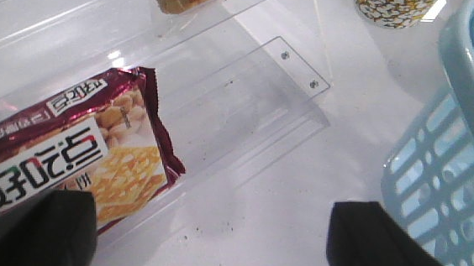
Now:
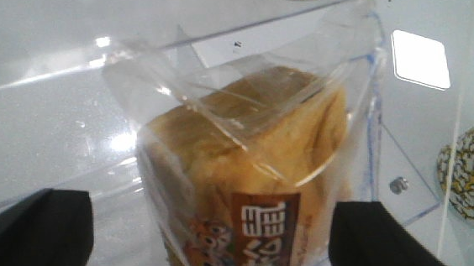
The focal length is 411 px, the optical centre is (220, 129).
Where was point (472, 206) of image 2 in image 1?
[375, 8]
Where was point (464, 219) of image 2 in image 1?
[374, 22]
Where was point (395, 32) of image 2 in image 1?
out of view
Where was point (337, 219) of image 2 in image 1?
on the gripper
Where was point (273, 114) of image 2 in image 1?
out of view
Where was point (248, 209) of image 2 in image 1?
out of view
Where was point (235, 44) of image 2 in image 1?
out of view
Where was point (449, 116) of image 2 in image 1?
out of view
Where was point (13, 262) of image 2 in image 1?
on the gripper
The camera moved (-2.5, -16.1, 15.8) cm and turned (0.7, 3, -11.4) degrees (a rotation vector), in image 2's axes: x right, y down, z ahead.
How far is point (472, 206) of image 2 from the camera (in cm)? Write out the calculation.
In image 1: (375, 8)
Lens distortion: small
Without the rotation = (375, 8) rotated by (-0.7, -3, 11.4) degrees = (370, 46)
Parallax in y = 46 - 206 = -160 px
Pixels from centre = 46 - 129 = -83 px
Depth = (focal length * move down - pixels from centre * move ahead) / parallax = (411 * (-16.1) - (-83) * 15.8) / (-160) = (-6617.1 - (-1311.4)) / (-160) = -5305.7 / (-160) = 33.2 cm
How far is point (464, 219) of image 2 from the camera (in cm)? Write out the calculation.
In image 1: (374, 22)
Lens distortion: small
Without the rotation = (374, 22) rotated by (-0.7, -3, 11.4) degrees = (367, 59)
Parallax in y = 59 - 219 = -160 px
Pixels from centre = 59 - 129 = -70 px
Depth = (focal length * move down - pixels from centre * move ahead) / parallax = (411 * (-16.1) - (-70) * 15.8) / (-160) = (-6617.1 - (-1106)) / (-160) = -5511.1 / (-160) = 34.4 cm
